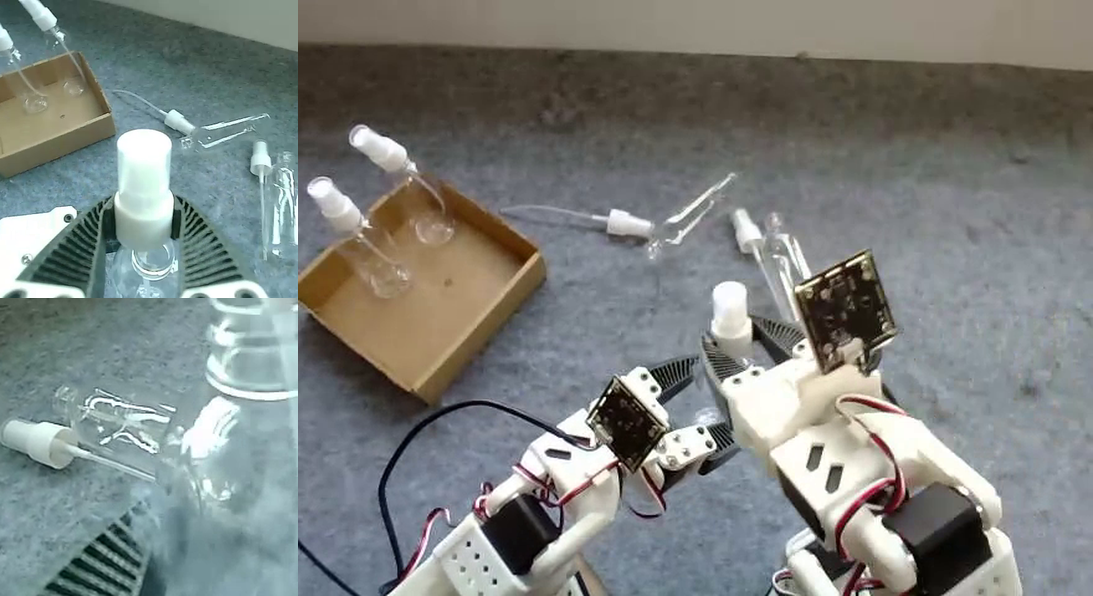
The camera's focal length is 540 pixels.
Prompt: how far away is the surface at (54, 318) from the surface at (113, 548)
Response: That's roughly 13.6 inches.

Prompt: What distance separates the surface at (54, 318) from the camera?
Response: Somewhere near 16.8 inches.

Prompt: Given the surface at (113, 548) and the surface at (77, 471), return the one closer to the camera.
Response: The surface at (113, 548).

